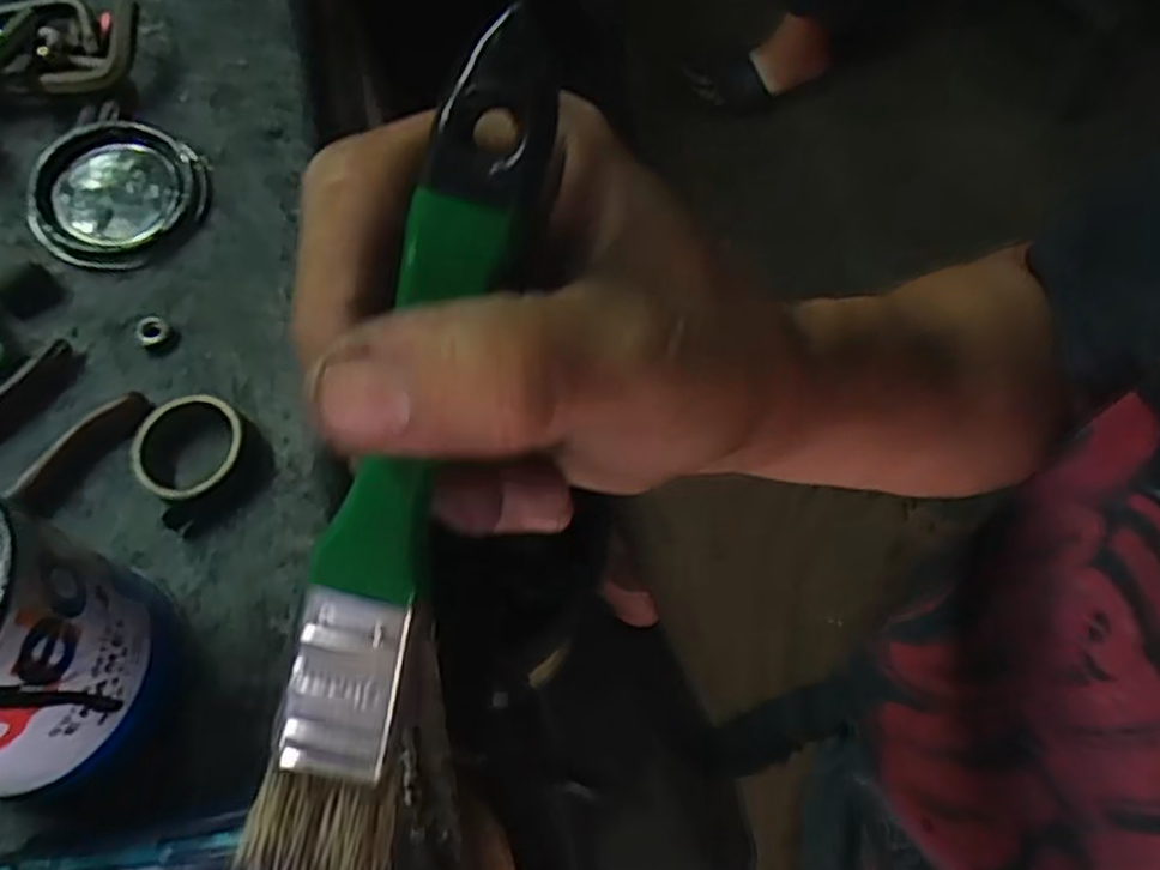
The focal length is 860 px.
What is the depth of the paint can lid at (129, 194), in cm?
39.2
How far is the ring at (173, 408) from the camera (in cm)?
34.0
